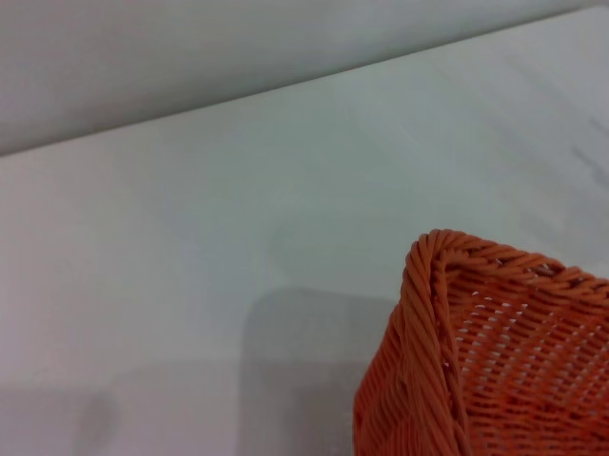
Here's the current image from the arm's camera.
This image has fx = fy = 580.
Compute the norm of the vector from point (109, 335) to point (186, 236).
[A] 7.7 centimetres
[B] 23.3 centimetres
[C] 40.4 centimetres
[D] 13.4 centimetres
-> A
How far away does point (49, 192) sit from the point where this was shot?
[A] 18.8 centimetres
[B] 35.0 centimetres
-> B
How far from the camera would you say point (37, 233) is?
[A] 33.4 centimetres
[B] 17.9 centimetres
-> A
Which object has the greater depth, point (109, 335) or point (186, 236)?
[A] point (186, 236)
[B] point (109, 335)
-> A
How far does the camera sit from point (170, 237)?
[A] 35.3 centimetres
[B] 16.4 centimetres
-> A
